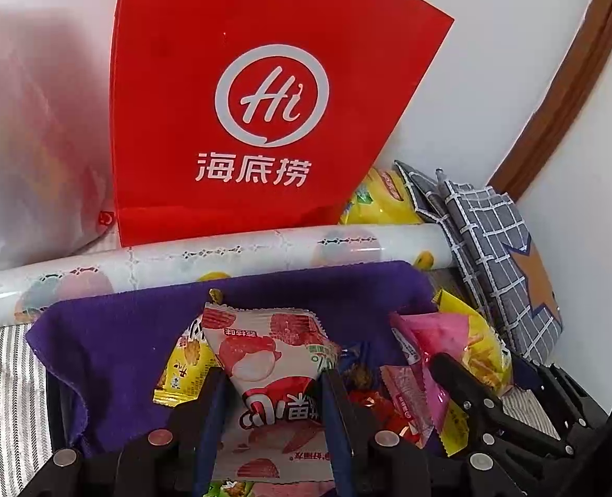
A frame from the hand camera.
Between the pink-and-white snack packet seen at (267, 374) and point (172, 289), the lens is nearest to the pink-and-white snack packet seen at (267, 374).
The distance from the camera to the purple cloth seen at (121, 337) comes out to 8 inches.
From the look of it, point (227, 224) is 11 inches from the camera.
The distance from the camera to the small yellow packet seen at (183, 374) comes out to 7 inches.
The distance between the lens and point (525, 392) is 12 inches.
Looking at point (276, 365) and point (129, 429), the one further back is point (129, 429).
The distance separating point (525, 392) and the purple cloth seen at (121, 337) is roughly 18 inches.
